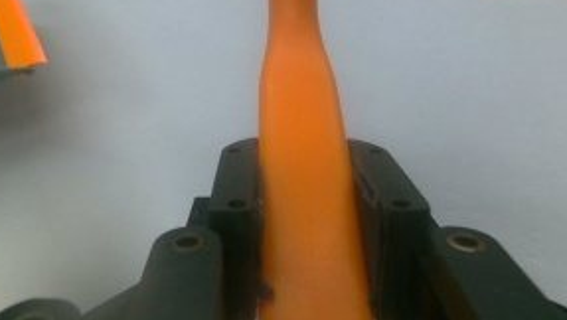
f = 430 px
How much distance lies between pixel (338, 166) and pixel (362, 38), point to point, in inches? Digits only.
7.9
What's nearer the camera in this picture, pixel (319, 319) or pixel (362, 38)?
pixel (319, 319)
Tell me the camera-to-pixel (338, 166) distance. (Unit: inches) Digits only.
3.8
